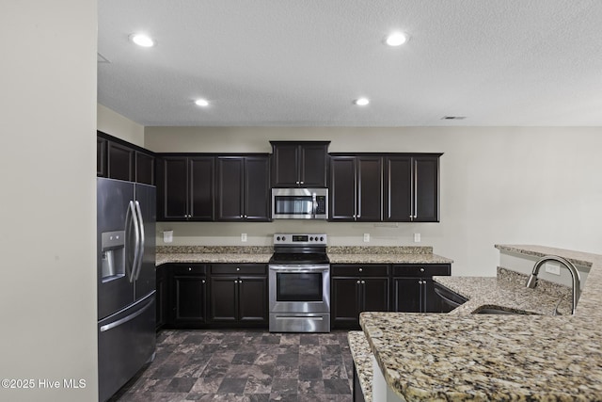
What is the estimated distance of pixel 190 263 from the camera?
139 inches

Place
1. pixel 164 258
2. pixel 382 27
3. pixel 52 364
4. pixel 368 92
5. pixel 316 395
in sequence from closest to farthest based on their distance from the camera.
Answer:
pixel 52 364
pixel 382 27
pixel 316 395
pixel 368 92
pixel 164 258

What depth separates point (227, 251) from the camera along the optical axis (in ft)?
13.3

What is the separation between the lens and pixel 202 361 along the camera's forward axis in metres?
2.85

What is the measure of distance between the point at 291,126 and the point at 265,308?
2537mm

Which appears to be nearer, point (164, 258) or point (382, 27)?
point (382, 27)

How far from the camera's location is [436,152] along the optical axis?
3.87m

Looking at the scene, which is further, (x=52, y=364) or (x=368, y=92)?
(x=368, y=92)

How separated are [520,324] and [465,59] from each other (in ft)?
7.24

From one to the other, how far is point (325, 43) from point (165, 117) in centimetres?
263

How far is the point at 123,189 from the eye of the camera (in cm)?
237

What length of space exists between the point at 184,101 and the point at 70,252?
281 centimetres

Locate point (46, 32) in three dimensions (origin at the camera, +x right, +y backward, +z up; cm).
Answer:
(-58, -63, 39)

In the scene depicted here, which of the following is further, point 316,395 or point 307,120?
point 307,120

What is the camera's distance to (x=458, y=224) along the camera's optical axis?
405cm

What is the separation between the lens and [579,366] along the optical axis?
19.4 inches

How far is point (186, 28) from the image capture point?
1813 mm

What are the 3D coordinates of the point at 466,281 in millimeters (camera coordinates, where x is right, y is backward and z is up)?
(1417, -2365, -686)

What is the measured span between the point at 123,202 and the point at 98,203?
29 cm

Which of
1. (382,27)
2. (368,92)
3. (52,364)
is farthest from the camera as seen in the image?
(368,92)

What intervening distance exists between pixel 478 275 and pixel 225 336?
3.64m

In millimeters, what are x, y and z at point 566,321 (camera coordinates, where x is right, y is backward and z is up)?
(674, -699, -306)

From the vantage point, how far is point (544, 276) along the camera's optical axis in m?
1.97
